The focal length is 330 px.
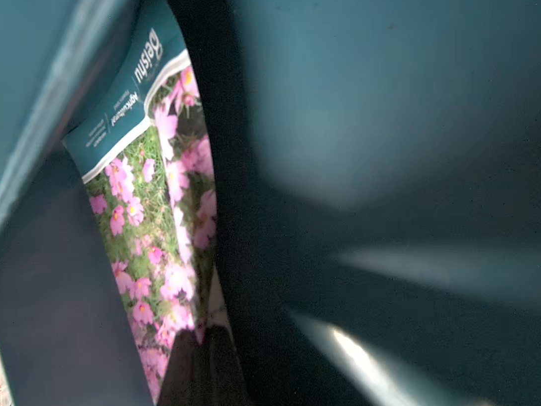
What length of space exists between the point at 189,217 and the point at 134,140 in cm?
3.8

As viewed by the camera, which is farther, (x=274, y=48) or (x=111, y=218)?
(x=111, y=218)

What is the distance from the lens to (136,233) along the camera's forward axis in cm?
12.6

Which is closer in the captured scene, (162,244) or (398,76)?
(398,76)

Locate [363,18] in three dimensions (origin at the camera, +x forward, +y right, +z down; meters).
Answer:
(0.067, 0.017, -0.034)

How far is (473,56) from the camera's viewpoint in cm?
6.3

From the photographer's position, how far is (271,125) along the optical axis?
9.0 centimetres

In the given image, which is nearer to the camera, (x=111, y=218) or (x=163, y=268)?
(x=163, y=268)

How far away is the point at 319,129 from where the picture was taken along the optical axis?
81 mm

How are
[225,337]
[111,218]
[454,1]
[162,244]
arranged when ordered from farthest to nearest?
[111,218] → [162,244] → [225,337] → [454,1]

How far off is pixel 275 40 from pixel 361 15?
2.0 centimetres

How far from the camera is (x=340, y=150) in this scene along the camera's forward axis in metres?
0.081

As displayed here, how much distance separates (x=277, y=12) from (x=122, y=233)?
0.333 ft

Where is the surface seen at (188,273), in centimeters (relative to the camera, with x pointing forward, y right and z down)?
(9.5, -2.4, 1.9)

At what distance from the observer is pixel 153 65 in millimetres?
86

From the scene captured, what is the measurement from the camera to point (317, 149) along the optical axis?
3.30 inches

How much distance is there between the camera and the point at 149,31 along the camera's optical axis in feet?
0.264

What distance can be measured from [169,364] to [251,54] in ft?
0.250

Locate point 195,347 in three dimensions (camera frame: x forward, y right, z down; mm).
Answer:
(88, -20, 34)

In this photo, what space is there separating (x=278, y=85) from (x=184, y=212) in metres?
0.041

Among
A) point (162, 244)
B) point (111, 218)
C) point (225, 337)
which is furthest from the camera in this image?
point (111, 218)

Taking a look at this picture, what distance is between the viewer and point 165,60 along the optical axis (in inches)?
3.27

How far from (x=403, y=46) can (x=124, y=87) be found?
79mm
